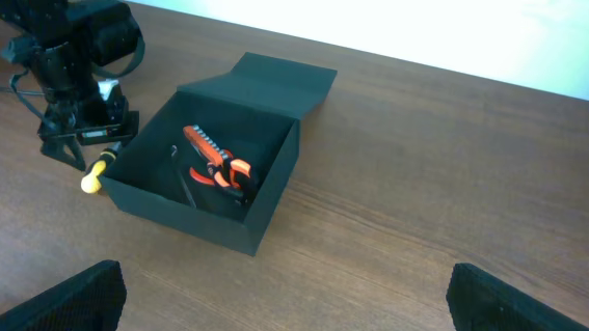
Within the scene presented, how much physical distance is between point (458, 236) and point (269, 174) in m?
0.264

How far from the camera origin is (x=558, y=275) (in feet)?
1.383

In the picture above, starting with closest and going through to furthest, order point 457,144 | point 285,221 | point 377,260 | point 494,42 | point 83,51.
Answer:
point 83,51
point 377,260
point 285,221
point 457,144
point 494,42

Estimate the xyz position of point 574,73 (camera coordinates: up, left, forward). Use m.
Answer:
(0.167, -0.506, 0.612)

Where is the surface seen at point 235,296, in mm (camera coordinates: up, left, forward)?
(-153, 70, 396)

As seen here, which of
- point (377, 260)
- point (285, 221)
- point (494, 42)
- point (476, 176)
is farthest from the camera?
point (494, 42)

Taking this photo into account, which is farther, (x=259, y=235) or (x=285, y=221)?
(x=285, y=221)

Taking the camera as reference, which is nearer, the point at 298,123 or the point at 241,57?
the point at 298,123

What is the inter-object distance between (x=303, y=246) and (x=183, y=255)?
0.504 ft

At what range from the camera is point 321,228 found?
45.5 centimetres

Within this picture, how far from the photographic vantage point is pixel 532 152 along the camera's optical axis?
1.807ft

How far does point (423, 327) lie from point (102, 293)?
1.253 feet

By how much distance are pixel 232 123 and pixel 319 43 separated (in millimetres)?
345

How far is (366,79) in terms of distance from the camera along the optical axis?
0.668 metres

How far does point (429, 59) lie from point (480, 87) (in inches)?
4.45

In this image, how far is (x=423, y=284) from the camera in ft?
1.343

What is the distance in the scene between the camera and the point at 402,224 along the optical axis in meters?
0.461

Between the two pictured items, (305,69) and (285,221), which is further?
(305,69)

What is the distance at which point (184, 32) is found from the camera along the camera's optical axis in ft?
2.540

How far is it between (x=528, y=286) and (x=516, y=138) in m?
0.266

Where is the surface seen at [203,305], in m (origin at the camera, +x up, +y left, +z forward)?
(-0.161, 0.105, 0.388)

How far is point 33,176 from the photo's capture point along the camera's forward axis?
49.8 centimetres

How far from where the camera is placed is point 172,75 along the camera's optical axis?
66.7 cm
